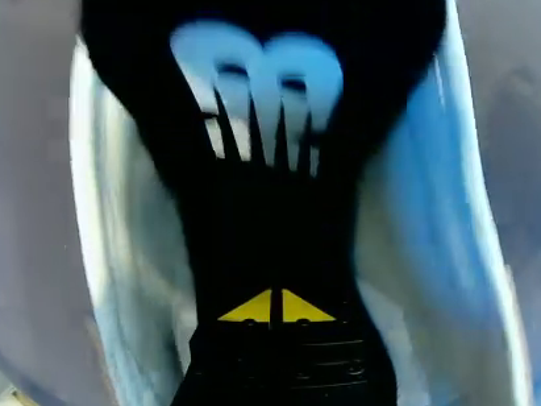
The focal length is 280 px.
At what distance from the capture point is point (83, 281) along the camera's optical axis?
0.141m

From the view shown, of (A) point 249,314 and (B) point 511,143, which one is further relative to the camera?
(B) point 511,143

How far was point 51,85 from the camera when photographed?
12.1 centimetres

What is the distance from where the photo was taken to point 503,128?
0.125 m

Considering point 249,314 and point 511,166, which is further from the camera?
point 511,166

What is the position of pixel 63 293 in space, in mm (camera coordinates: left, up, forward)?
(141, -63, 143)

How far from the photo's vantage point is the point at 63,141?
0.417ft

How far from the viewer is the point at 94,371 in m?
0.155

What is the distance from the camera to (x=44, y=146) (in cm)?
12.8

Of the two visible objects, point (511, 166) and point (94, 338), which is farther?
point (94, 338)

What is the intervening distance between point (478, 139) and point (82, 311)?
27.3 cm

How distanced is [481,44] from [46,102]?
0.278 meters

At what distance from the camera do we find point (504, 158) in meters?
0.128

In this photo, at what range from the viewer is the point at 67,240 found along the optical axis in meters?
0.137

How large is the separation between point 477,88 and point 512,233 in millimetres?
101

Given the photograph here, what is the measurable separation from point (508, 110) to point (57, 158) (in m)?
0.285

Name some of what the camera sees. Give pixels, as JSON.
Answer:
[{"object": "black insole", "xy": [259, 24]}]

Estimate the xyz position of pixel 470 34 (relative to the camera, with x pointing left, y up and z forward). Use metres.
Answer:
(-0.125, 0.103, 0.115)
